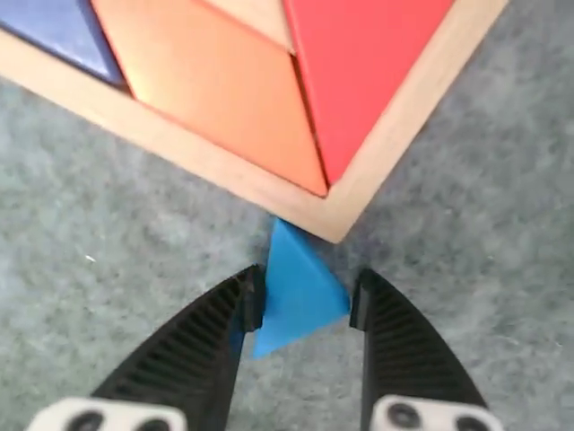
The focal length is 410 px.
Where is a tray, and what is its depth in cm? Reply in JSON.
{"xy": [225, 171], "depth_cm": 9.7}
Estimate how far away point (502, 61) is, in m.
0.096
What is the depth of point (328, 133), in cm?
9.2
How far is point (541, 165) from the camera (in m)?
0.106
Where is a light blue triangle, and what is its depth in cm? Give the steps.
Pixel: (300, 301)
Edge pixels: (266, 288), (348, 301)
Apparent size = sqrt((348 - 266)**2 + (301 - 288)**2) = 83 px
Real size ~ 2.2 cm
Depth = focal length * real size / apparent size = 410 * 2.2 / 83 = 10.9 cm
